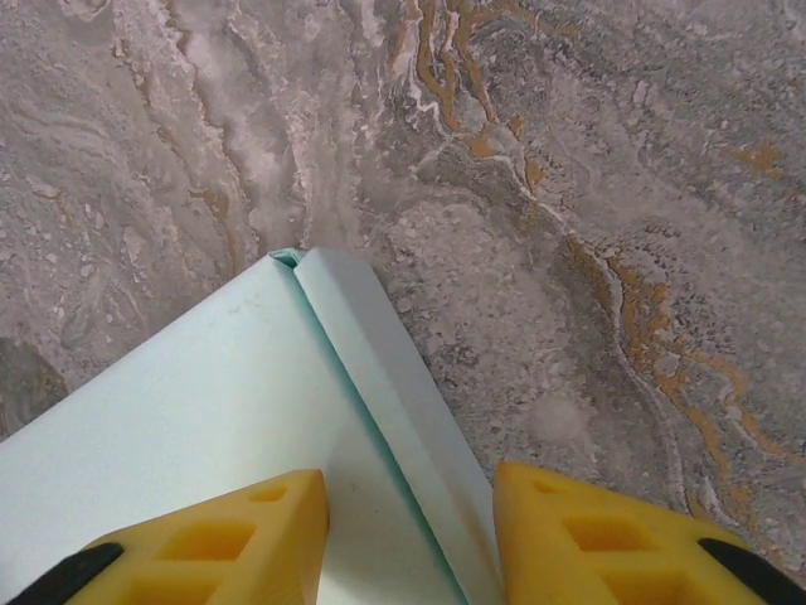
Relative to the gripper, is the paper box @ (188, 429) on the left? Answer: yes
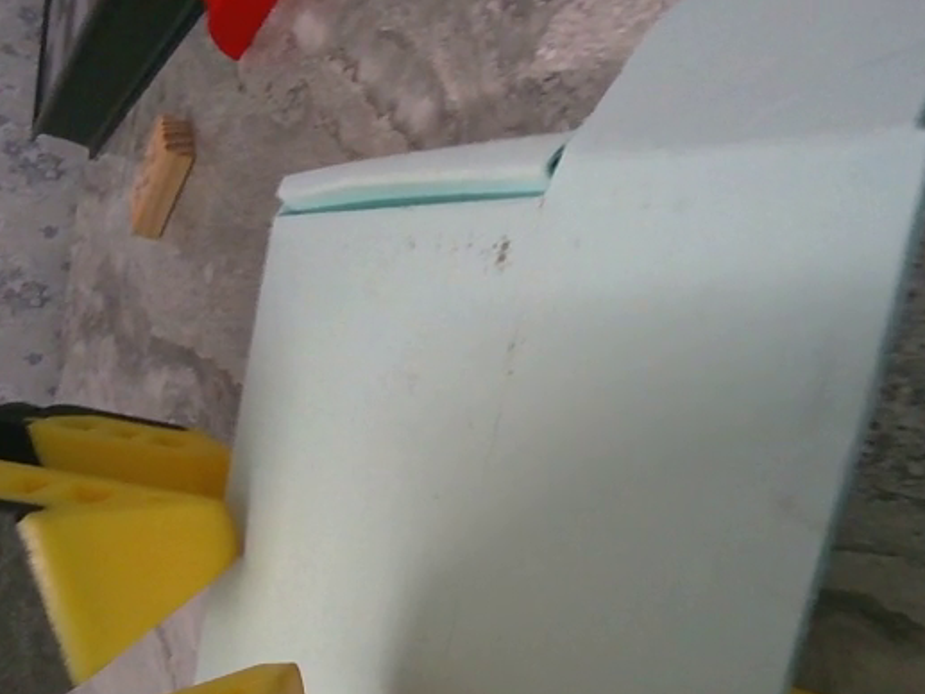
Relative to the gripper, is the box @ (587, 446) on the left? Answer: no
